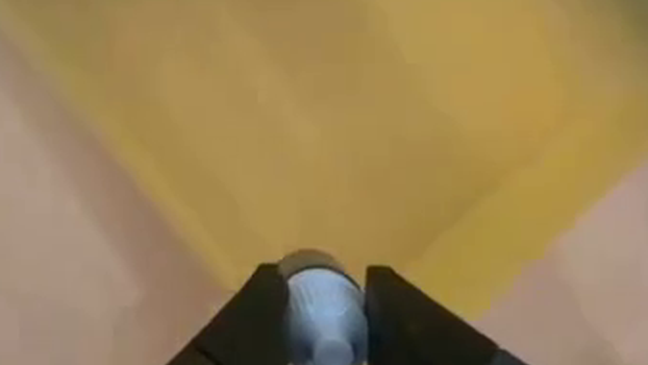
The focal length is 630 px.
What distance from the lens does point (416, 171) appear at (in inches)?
10.42

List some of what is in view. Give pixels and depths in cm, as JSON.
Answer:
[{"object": "tiny white-capped food coloring bottle", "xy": [322, 321], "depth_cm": 9.5}]

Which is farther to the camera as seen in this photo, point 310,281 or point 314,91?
point 314,91

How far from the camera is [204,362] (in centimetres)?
6.9

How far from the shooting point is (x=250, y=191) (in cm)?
25.0

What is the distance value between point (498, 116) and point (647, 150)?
6.9cm

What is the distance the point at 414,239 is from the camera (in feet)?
0.856

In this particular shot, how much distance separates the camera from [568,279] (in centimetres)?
27.2

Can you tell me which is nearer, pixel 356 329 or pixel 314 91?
pixel 356 329

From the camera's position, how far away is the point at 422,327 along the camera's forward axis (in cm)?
8.2

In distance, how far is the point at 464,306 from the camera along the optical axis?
10.31 inches

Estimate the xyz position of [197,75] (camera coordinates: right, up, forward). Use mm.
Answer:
(-52, 43, 250)

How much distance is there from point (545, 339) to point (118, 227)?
0.596 feet

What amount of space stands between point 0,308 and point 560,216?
23.1cm

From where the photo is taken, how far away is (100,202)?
238 millimetres

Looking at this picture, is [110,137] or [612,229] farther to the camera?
[612,229]

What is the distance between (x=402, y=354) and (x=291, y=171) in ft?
0.579

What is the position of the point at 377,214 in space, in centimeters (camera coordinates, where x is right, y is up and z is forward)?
(2.1, -1.3, 25.9)
